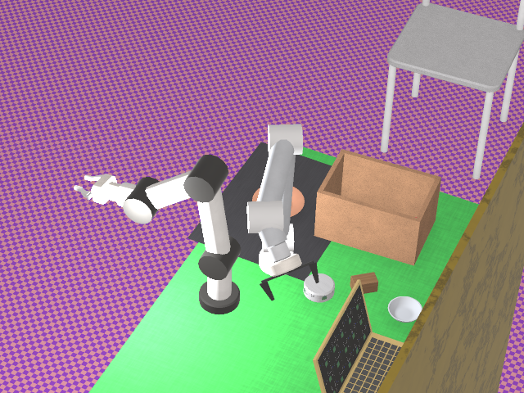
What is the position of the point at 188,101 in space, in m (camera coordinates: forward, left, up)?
(6.008, 0.300, 0.387)

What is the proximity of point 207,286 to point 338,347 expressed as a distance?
0.44 meters

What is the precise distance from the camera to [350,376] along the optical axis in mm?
3802

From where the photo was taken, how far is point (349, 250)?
4155 mm

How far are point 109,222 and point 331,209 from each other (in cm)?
157.5

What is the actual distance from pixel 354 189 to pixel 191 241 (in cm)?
126.5

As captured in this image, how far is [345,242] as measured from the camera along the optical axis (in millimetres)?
4165

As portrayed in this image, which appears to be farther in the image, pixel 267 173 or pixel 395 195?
pixel 395 195

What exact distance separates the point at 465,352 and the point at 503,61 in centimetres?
191.7

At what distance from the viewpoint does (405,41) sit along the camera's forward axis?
557.8 centimetres

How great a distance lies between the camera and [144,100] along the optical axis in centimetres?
600.9

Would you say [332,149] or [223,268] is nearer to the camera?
[223,268]

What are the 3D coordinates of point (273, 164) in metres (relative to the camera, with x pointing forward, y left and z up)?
(3.613, -0.029, 0.078)

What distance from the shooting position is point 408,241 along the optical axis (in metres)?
4.07

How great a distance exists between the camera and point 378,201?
14.026 feet

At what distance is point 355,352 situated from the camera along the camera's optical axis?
12.555ft
